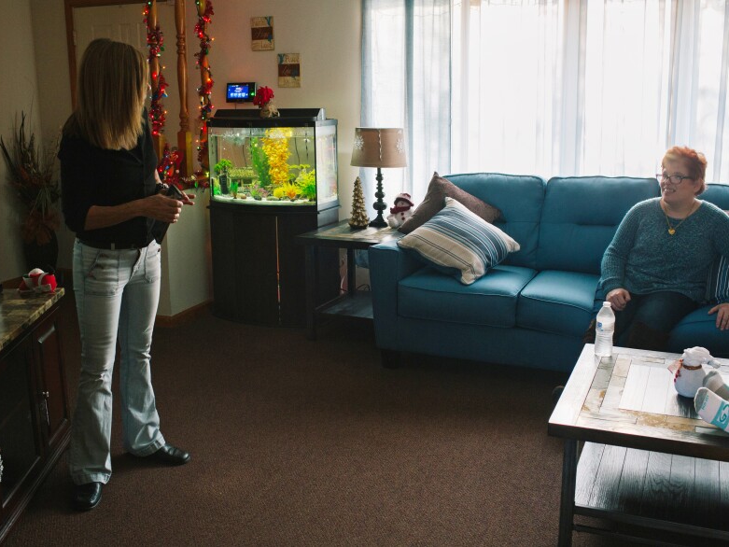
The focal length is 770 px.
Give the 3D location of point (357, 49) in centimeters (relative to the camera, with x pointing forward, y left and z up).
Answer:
(478, 5, 140)

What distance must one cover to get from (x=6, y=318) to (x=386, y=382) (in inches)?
71.9

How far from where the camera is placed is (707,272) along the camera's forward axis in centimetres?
331

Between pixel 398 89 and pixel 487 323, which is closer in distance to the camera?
pixel 487 323

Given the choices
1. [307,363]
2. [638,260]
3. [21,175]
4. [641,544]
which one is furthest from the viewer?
[21,175]

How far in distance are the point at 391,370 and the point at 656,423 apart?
1887 mm

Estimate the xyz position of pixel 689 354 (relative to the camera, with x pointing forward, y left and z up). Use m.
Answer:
(2.38, -1.01, -0.25)

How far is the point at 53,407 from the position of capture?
2858 millimetres

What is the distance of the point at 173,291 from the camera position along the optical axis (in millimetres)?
4731

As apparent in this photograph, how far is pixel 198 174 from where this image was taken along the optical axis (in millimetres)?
4992

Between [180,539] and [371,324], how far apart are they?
7.82ft

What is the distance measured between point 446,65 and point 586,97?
2.71 ft

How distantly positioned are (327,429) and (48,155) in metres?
3.67

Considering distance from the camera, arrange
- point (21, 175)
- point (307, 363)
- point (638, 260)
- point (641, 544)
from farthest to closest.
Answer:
point (21, 175) > point (307, 363) > point (638, 260) > point (641, 544)

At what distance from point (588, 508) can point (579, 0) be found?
2959 millimetres

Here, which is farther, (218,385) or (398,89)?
(398,89)

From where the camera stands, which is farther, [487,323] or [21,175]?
[21,175]

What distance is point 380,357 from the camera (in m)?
4.12

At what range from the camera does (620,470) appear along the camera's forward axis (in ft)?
8.38

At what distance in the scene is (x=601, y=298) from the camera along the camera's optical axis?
11.3ft

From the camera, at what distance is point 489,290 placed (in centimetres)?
361

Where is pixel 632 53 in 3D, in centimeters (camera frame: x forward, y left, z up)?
(413, -145, 119)

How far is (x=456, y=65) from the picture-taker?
4541 mm
